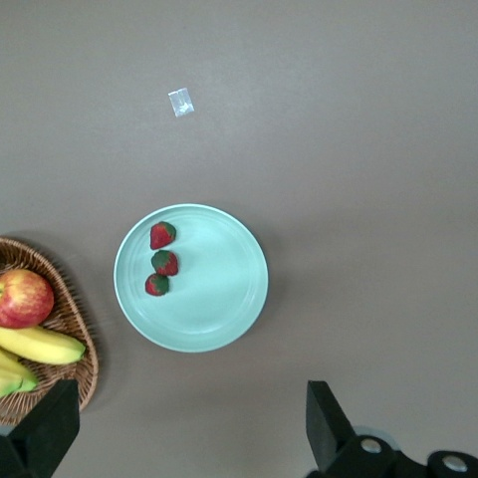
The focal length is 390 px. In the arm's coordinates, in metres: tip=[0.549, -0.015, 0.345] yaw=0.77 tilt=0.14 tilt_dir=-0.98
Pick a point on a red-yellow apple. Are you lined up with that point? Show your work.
Red-yellow apple: at (19, 301)
Going straight down, the gripper lands at: (217, 231)
Offset right in the image ≈ -0.234 m
Offset up in the image ≈ -0.068 m
Image right, in the arm's axes = (cos(yaw), sin(yaw)) = (cos(0.77), sin(0.77)) = (0.718, 0.696)
Image up, in the arm's axes = (-sin(yaw), cos(yaw)) = (-0.696, 0.718)
Move = offset right · image right + offset up · image up = -0.234 · (0.718, 0.696) + (-0.068) · (-0.696, 0.718) = (-0.121, -0.212) m
New position = tip + move = (0.549, -0.015) + (-0.121, -0.212) = (0.428, -0.227) m
Length of the move = √((-0.121)² + (-0.212)²) = 0.244 m
Lined up (within 0.02 m)? 0.244 ≥ 0.02, so no
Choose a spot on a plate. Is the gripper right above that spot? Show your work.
Plate: at (213, 301)
Going straight down, the gripper lands at: (217, 231)
Offset right in the image ≈ -0.006 m
Offset up in the image ≈ -0.095 m
Image right, in the arm's axes = (cos(yaw), sin(yaw)) = (cos(0.77), sin(0.77)) = (0.718, 0.696)
Image up, in the arm's axes = (-sin(yaw), cos(yaw)) = (-0.696, 0.718)
Move = offset right · image right + offset up · image up = -0.006 · (0.718, 0.696) + (-0.095) · (-0.696, 0.718) = (0.062, -0.072) m
New position = tip + move = (0.549, -0.015) + (0.062, -0.072) = (0.611, -0.087) m
Length of the move = √(0.062² + (-0.072)²) = 0.095 m
Lined up (within 0.02 m)? 0.095 ≥ 0.02, so no
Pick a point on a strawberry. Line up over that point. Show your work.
Strawberry: at (162, 233)
Going straight down, the gripper lands at: (217, 231)
Offset right in the image ≈ -0.067 m
Offset up in the image ≈ 0.003 m
Image right, in the arm's axes = (cos(yaw), sin(yaw)) = (cos(0.77), sin(0.77)) = (0.718, 0.696)
Image up, in the arm's axes = (-sin(yaw), cos(yaw)) = (-0.696, 0.718)
Move = offset right · image right + offset up · image up = -0.067 · (0.718, 0.696) + 0.003 · (-0.696, 0.718) = (-0.050, -0.044) m
New position = tip + move = (0.549, -0.015) + (-0.050, -0.044) = (0.499, -0.059) m
Length of the move = √((-0.050)² + (-0.044)²) = 0.067 m
Lined up before moving (within 0.02 m)? 0.067 ≥ 0.02, so no
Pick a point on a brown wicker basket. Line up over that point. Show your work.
Brown wicker basket: at (10, 253)
Going straight down, the gripper lands at: (217, 231)
Offset right in the image ≈ -0.268 m
Offset up in the image ≈ -0.022 m
Image right, in the arm's axes = (cos(yaw), sin(yaw)) = (cos(0.77), sin(0.77)) = (0.718, 0.696)
Image up, in the arm's axes = (-sin(yaw), cos(yaw)) = (-0.696, 0.718)
Move = offset right · image right + offset up · image up = -0.268 · (0.718, 0.696) + (-0.022) · (-0.696, 0.718) = (-0.177, -0.202) m
New position = tip + move = (0.549, -0.015) + (-0.177, -0.202) = (0.372, -0.217) m
Length of the move = √((-0.177)² + (-0.202)²) = 0.269 m
Lined up before moving (within 0.02 m)? 0.269 ≥ 0.02, so no
